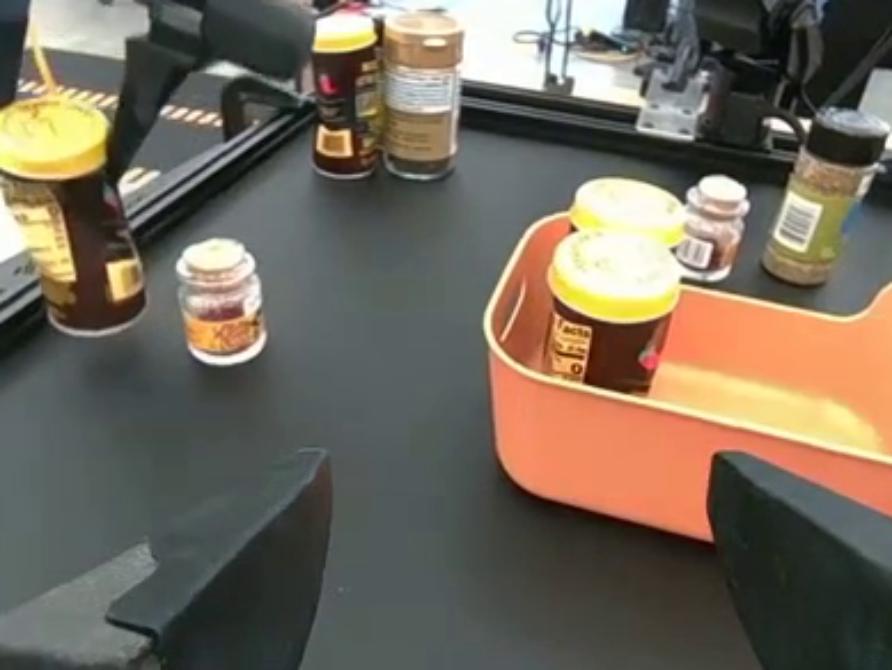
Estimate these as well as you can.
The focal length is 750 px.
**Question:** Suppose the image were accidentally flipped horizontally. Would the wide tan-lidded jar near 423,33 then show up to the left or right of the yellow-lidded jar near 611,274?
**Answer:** Right.

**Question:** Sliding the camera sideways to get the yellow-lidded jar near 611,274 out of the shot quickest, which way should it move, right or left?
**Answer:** Left.

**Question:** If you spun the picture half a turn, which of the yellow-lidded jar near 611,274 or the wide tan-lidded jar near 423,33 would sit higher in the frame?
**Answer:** The yellow-lidded jar.

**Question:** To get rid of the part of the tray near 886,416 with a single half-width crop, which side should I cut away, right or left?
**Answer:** Right.

